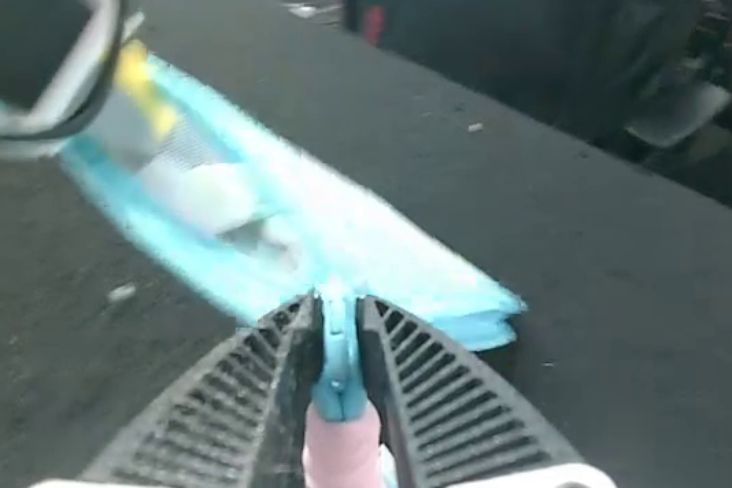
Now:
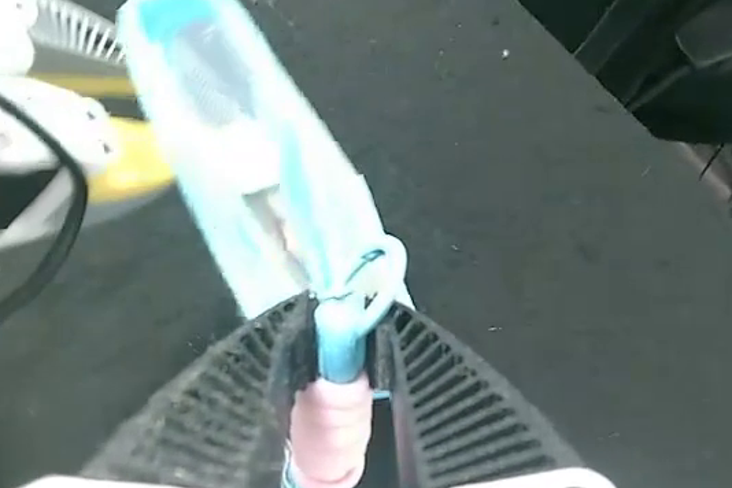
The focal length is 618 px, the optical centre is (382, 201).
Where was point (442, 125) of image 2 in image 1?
[431, 191]
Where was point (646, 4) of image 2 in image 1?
[592, 102]
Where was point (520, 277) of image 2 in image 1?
[558, 310]
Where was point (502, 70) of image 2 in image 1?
[476, 142]
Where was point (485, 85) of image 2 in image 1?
[464, 155]
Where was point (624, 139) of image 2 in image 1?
[616, 177]
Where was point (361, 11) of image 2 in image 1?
[329, 117]
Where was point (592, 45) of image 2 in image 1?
hidden
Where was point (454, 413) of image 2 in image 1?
on the gripper
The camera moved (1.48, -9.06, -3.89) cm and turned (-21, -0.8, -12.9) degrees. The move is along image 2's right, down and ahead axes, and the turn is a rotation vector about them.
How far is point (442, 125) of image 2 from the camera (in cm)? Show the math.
Same point in image 1: (431, 191)
Lens distortion: small
With the camera's turn undone = (431, 191) rotated by (21, 0.8, 12.9) degrees = (472, -32)
Disparity in y = -32 - 125 = -157 px
Pixels from centre = -32 - 201 = -233 px
Depth = (focal length · move down - pixels from centre · move ahead) / disparity = (618 · (-9.06) - (-233) · (-3.89)) / (-157) = (-5599.08 - 906.37) / (-157) = -6505.45 / (-157) = 41.4 cm
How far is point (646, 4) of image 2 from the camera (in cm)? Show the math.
Same point in image 1: (592, 102)
Lens distortion: small
With the camera's turn undone = (592, 102) rotated by (21, 0.8, 12.9) degrees = (675, -95)
Disparity in y = -95 - 4 = -99 px
Pixels from centre = -95 - 201 = -296 px
Depth = (focal length · move down - pixels from centre · move ahead) / disparity = (618 · (-9.06) - (-296) · (-3.89)) / (-99) = (-5599.08 - 1151.44) / (-99) = -6750.52 / (-99) = 68.2 cm
